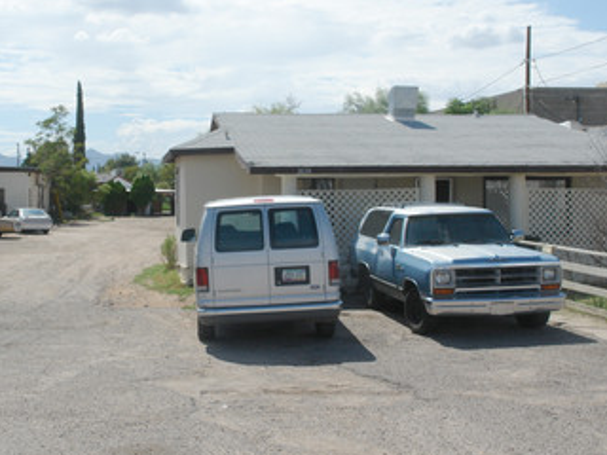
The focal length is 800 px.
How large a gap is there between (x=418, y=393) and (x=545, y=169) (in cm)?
1013

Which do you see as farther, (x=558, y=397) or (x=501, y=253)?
(x=501, y=253)

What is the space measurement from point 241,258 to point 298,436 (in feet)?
13.4

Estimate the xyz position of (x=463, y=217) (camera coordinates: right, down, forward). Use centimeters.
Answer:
(247, -17, 1278)

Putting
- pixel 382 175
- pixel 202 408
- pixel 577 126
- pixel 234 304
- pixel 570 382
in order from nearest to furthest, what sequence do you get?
1. pixel 202 408
2. pixel 570 382
3. pixel 234 304
4. pixel 382 175
5. pixel 577 126

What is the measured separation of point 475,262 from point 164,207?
61.8 metres

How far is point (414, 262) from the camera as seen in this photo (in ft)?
38.5

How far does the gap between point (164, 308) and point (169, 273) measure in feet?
14.4

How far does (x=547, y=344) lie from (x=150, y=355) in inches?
206

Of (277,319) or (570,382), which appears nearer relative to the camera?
(570,382)

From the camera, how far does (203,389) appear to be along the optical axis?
8251 millimetres

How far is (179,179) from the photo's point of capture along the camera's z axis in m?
19.1

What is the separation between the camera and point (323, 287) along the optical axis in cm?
1066

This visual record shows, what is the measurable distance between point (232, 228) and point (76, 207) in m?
50.2

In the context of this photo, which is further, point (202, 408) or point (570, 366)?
point (570, 366)

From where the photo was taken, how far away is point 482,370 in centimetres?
939

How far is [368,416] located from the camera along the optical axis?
737cm

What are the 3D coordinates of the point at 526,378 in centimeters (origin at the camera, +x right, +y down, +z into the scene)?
(238, 161, 904)

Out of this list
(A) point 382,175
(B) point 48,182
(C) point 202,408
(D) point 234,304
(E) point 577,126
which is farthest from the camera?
(B) point 48,182

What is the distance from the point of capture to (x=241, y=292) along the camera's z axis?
10.5 meters

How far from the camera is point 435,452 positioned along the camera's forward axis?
637 centimetres

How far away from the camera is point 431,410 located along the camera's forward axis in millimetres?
7603

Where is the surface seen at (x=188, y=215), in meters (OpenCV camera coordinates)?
(-2.64, -0.28, 18.19)
